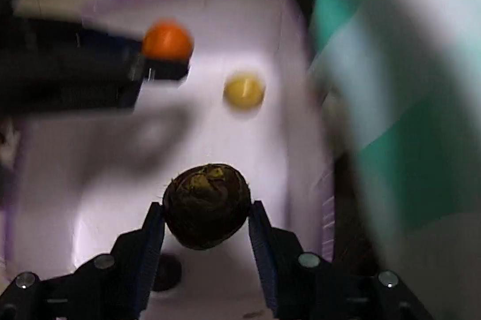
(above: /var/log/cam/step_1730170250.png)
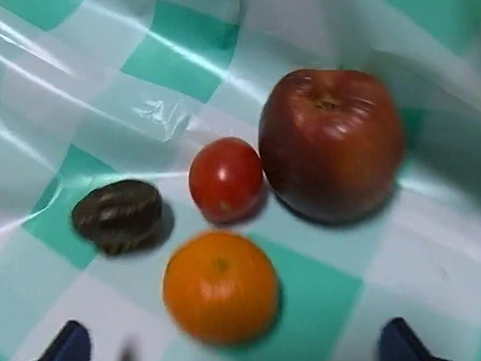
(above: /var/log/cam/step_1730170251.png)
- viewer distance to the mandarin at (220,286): 121 millimetres.
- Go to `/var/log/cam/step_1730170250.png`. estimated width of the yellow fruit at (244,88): 49 millimetres.
